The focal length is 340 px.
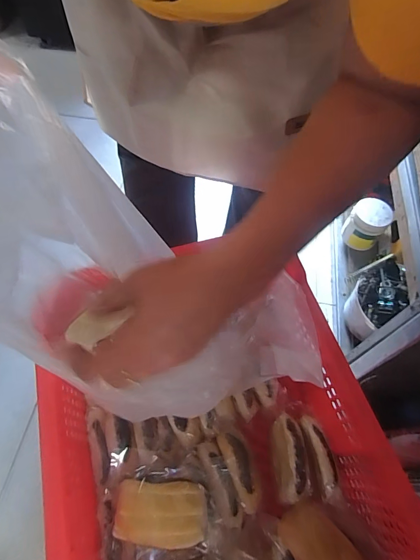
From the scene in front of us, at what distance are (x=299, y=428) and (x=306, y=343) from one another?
12.5 centimetres

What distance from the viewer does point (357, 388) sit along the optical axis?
1.367ft

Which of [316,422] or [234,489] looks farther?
[316,422]

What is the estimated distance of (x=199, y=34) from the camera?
16.07 inches

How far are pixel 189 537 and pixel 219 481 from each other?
0.232ft

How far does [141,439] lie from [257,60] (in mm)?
512

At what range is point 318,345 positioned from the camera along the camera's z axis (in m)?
0.45

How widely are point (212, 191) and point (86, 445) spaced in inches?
21.94

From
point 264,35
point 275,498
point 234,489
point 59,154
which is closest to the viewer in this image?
point 59,154

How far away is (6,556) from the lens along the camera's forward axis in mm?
617

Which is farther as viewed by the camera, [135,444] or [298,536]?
[135,444]

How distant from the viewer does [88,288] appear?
1.500 feet

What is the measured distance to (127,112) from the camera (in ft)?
1.55

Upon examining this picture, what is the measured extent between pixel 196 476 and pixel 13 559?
44.2 cm

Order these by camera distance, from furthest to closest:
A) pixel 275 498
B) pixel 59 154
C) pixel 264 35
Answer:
pixel 275 498 > pixel 264 35 > pixel 59 154

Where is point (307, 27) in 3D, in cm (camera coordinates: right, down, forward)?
(10.6, -27.5, 36.4)

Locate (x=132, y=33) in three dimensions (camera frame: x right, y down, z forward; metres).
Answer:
(-0.096, -0.305, 0.417)

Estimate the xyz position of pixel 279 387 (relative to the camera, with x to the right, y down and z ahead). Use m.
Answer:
(0.104, 0.161, 0.511)

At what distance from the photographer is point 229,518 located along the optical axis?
42.7 centimetres

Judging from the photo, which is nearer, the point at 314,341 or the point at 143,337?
the point at 143,337

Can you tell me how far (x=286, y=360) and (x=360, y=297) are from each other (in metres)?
0.32

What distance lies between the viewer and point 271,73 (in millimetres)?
398

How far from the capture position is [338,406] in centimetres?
44.5
